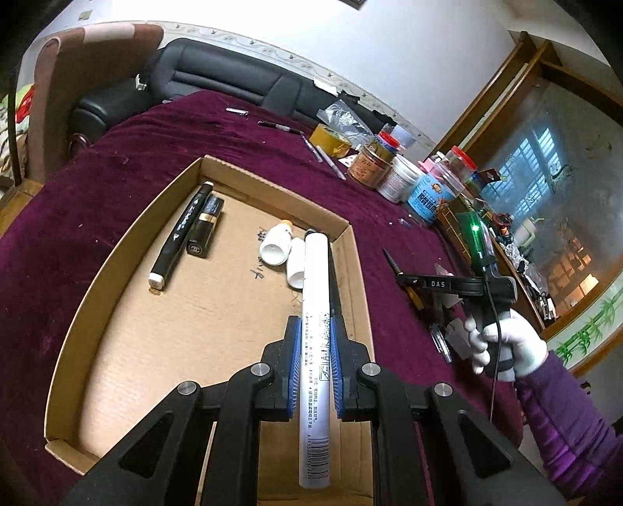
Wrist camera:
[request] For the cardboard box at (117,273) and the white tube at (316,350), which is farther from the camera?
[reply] the cardboard box
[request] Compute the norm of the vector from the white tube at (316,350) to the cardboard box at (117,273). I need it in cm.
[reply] about 14.5 centimetres
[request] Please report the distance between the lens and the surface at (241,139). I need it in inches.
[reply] about 15.0 inches
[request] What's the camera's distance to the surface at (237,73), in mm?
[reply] about 1012 millimetres
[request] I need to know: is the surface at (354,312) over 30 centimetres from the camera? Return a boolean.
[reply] false
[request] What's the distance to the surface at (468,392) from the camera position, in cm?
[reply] about 27.2 centimetres
